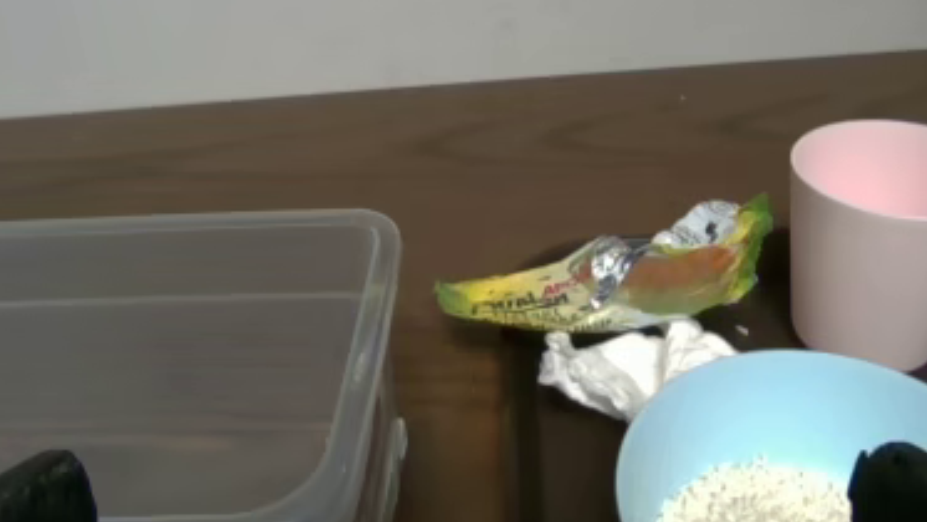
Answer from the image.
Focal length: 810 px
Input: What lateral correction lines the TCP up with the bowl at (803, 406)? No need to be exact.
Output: 4 inches to the right.
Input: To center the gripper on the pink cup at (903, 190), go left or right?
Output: Right.
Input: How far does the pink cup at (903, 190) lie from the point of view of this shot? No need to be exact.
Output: 13 inches.
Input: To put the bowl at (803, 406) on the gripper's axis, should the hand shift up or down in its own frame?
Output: Down.
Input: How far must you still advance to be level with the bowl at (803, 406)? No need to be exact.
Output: 6 inches.
